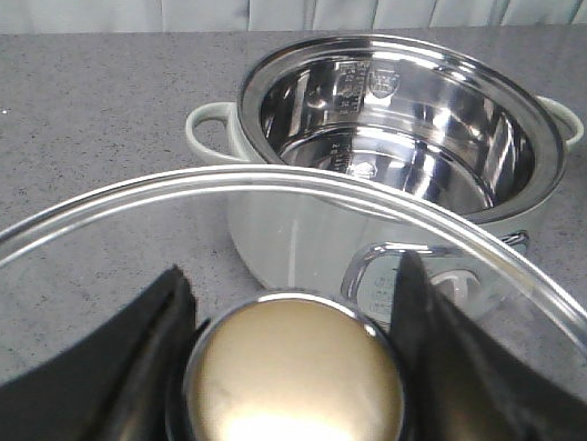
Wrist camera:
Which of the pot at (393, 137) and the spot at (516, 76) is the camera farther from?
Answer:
I think the spot at (516, 76).
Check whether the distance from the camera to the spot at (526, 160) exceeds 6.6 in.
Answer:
yes
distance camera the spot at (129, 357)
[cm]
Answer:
The camera is 8.5 cm from the spot at (129, 357).
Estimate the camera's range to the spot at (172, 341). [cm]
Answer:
Around 10.0 cm.
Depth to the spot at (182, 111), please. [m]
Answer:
Estimated at 0.596 m.
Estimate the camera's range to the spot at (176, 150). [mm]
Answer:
Approximately 548 mm.
